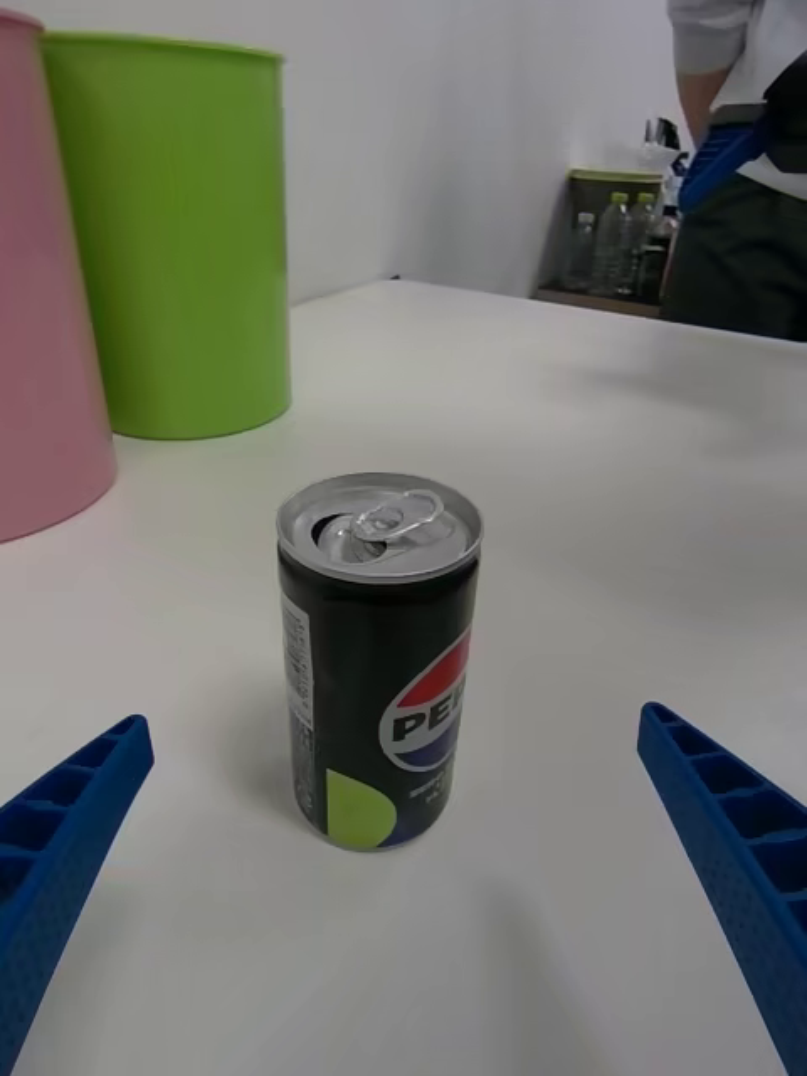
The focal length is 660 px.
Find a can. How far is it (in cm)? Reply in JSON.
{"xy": [379, 658], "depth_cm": 15.8}
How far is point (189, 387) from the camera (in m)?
0.427
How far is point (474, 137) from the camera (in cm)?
103.2
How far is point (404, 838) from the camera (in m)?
0.198
